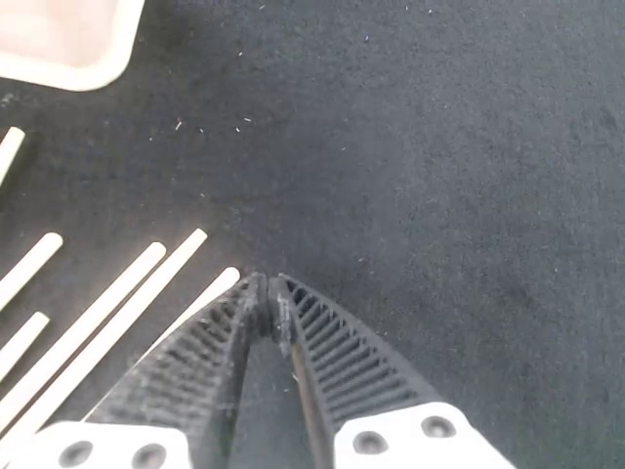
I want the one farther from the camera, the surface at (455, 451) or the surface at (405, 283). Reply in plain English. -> The surface at (405, 283) is the more distant one.
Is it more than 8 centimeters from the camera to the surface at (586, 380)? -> Yes
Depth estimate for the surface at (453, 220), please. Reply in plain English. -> Its depth is about 17.6 centimeters.
